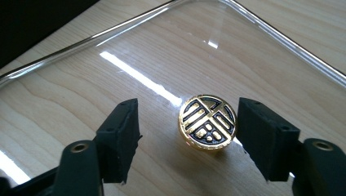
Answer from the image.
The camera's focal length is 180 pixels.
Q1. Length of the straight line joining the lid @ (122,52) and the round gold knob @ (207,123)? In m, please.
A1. I get 0.102 meters.

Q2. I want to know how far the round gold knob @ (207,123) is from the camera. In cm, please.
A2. Somewhere near 10.1 centimeters.

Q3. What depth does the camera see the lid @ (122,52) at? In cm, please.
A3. 15.8 centimeters, roughly.

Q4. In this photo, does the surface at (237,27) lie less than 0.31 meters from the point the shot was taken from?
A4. Yes

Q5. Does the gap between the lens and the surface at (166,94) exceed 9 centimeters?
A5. Yes

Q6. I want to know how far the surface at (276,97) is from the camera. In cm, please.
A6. Looks like 14.0 centimeters.

